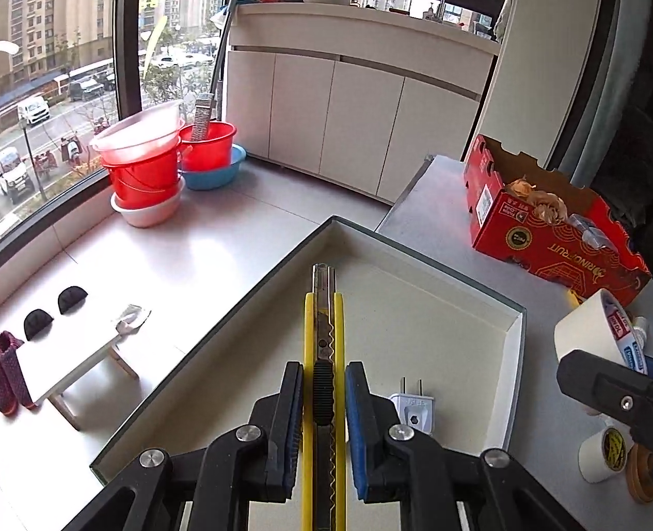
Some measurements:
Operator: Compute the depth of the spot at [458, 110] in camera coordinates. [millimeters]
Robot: Close to 954 millimeters.
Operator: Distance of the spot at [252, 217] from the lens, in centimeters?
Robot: About 123.2 centimeters.
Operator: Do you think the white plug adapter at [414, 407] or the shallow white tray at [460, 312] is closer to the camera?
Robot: I'd say the white plug adapter.
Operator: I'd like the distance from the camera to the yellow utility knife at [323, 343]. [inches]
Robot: 4.8 inches from the camera.
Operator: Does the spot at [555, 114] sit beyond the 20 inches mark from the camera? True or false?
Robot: true
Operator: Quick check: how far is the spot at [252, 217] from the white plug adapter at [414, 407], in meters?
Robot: Close to 1.142 meters.
